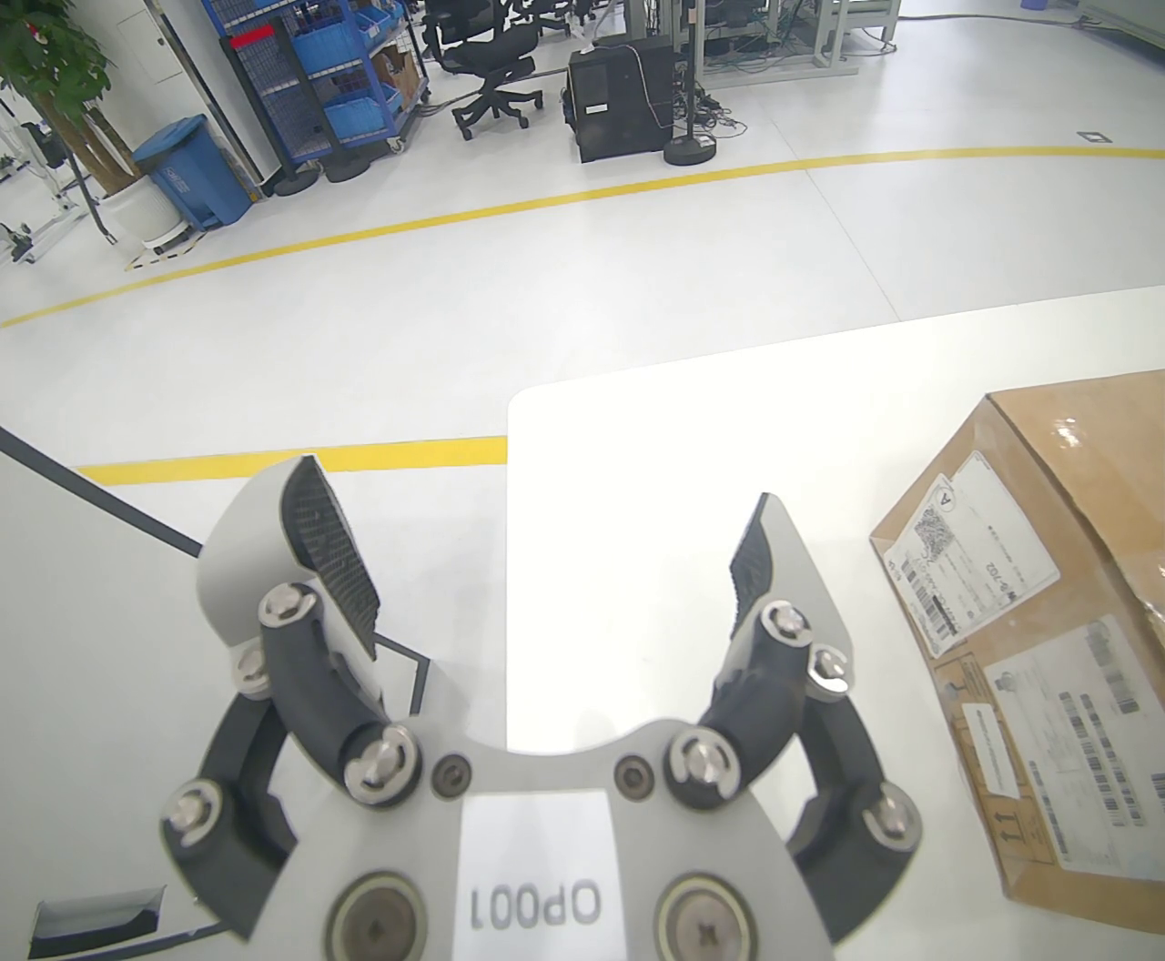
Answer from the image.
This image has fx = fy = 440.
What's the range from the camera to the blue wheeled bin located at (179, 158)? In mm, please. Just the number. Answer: 2245
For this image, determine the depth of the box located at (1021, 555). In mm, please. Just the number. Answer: 198
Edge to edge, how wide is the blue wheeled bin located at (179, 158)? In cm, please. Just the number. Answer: 39.2
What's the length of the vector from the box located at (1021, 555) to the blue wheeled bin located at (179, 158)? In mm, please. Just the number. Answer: 3585
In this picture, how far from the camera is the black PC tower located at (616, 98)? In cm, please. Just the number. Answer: 198.9
